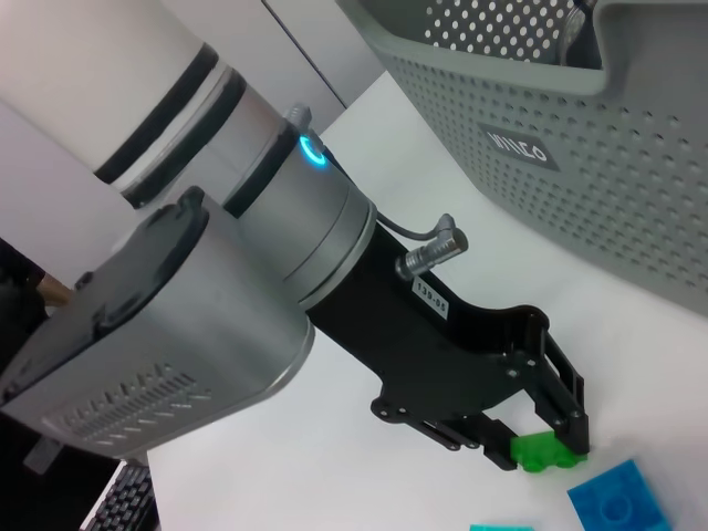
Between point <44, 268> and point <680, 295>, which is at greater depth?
point <44, 268>
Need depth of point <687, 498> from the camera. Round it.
approx. 11 in
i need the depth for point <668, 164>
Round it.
approx. 9 in
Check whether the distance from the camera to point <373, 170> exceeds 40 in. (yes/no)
no
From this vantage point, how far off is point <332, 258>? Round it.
approx. 8 in
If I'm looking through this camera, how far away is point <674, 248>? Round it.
approx. 11 in
